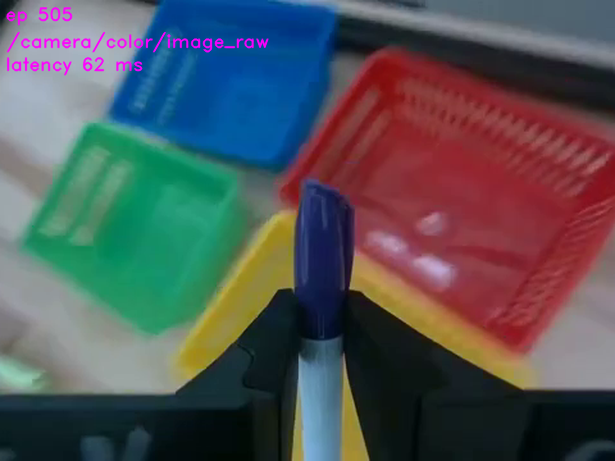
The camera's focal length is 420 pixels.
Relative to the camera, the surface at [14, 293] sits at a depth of 361 mm.
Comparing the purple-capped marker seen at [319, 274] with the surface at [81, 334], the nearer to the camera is the purple-capped marker seen at [319, 274].
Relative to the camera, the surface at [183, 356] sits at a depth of 234 mm.
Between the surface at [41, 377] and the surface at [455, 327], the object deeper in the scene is the surface at [41, 377].
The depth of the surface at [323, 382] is 103 mm.
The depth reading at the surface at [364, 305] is 96 mm.
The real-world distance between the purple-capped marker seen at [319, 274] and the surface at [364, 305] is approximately 12 mm.
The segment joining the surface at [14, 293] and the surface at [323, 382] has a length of 375 mm.
